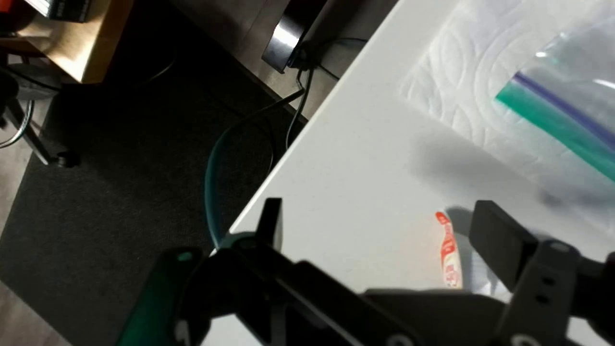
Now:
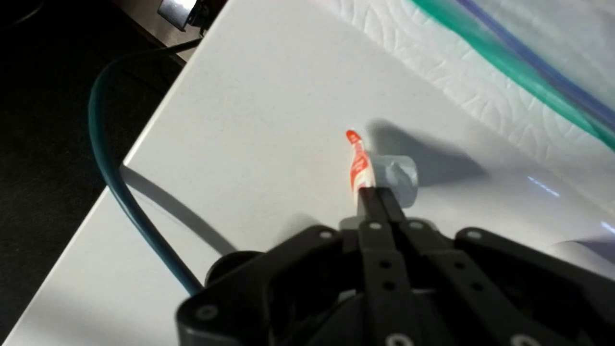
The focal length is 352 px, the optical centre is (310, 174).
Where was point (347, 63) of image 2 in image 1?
[434, 156]
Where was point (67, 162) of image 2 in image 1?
[180, 185]
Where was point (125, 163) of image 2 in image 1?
[230, 230]
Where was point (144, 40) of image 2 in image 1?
[249, 80]
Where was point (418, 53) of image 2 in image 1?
[510, 149]
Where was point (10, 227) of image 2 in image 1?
[134, 237]
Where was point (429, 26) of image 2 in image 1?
[522, 125]
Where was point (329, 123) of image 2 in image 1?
[414, 209]
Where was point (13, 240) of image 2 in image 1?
[135, 249]
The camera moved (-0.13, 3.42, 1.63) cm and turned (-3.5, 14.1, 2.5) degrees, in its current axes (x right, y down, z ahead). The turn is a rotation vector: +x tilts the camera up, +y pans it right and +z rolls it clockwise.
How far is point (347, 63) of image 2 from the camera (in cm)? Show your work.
Match in image 1: (434, 156)
Lens distortion: small
Corrected for the turn = (434, 156) rotated by (3.5, -14.1, -2.5) degrees = (342, 132)
Shift in y = 132 - 63 = 69 px
Pixels from centre = 132 - 174 = -42 px
Depth = (focal length × move down - pixels from centre × move ahead) / shift = (352 × 3.42 - (-42) × 1.63) / 69 = (1203.84 - (-68.46)) / 69 = 1272.3 / 69 = 18.4 cm
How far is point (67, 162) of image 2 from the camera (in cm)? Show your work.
Match in image 1: (180, 185)
Lens distortion: small
Corrected for the turn = (180, 185) rotated by (3.5, -14.1, -2.5) degrees = (70, 172)
Shift in y = 172 - 162 = 10 px
Pixels from centre = 172 - 174 = -2 px
Depth = (focal length × move down - pixels from centre × move ahead) / shift = (352 × 3.42 - (-2) × 1.63) / 10 = (1203.84 - (-3.26)) / 10 = 1207.1 / 10 = 120.7 cm
